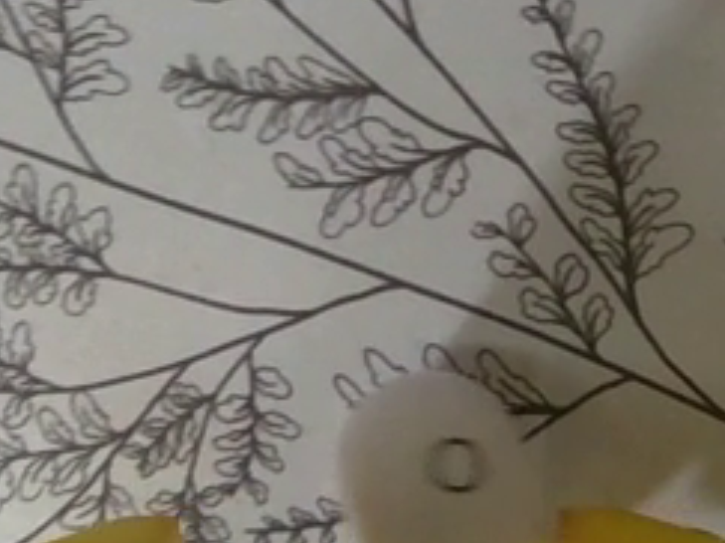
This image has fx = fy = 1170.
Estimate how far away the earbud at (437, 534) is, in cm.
9.2
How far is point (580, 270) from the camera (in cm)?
9.5
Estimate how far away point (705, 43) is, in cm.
9.0
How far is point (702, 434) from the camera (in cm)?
9.5
